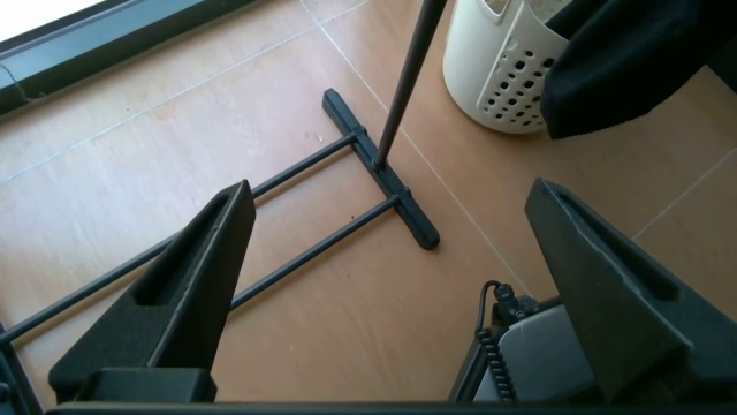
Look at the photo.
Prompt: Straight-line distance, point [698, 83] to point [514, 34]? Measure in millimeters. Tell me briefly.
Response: The distance is about 679 millimeters.

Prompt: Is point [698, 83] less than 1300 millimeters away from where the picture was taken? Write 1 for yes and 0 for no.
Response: 1

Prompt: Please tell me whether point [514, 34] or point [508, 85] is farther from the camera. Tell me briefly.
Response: Point [508, 85], by depth.

